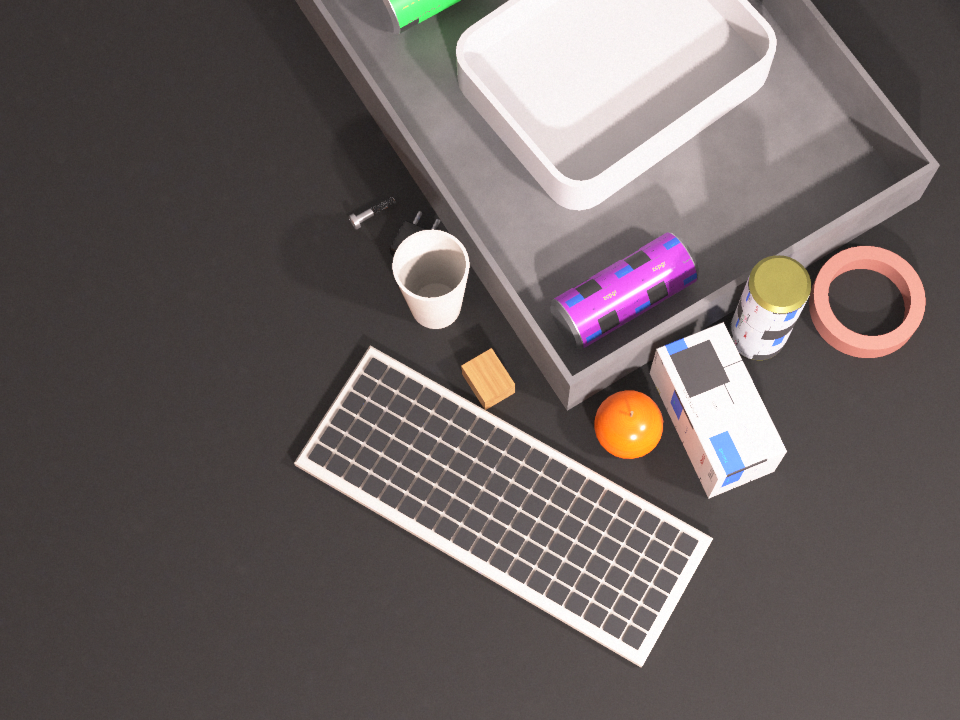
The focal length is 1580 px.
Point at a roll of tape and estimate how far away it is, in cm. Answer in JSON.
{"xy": [885, 267], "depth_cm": 147.1}
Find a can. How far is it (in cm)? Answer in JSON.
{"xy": [624, 290], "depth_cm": 142.7}
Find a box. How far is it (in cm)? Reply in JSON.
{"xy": [716, 410], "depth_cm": 137.2}
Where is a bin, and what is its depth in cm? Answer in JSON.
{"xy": [608, 83], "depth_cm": 154.9}
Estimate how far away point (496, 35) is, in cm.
155.2
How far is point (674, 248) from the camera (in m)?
1.44
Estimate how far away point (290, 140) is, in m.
1.54
